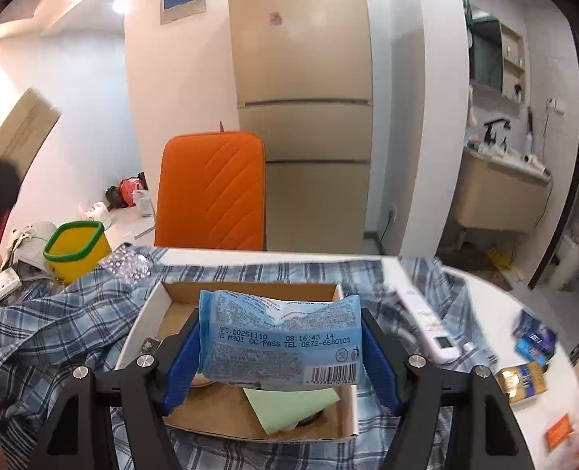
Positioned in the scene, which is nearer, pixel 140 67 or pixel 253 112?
pixel 253 112

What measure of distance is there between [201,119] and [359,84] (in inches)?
39.82

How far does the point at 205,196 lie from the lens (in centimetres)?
59.2

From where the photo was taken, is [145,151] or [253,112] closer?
[253,112]

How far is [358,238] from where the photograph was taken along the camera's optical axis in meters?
1.125

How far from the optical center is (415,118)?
36.97 inches

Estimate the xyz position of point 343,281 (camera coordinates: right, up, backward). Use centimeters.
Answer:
(8.1, -6.9, -35.7)

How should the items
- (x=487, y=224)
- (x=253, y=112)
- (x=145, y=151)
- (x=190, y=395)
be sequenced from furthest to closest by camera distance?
(x=145, y=151)
(x=487, y=224)
(x=253, y=112)
(x=190, y=395)

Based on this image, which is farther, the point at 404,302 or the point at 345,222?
the point at 345,222

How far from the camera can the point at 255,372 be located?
0.091 m

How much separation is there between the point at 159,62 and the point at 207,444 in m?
1.791

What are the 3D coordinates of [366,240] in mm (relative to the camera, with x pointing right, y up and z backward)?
(551, -39, -1681)

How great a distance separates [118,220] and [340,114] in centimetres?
246.4

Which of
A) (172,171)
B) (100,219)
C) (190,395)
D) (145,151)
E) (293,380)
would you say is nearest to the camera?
(293,380)

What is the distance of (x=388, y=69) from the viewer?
1.102 metres

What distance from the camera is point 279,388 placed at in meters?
0.091

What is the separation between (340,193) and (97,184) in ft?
9.206

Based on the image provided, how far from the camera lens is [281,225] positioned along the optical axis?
1.115m

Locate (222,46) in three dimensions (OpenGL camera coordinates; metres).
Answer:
(-0.379, 1.120, -1.074)

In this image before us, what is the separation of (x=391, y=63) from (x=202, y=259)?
145.4 cm

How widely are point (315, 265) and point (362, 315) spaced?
28.7 cm

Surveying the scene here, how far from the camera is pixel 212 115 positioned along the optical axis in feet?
4.351

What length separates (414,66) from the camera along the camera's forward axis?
817 millimetres
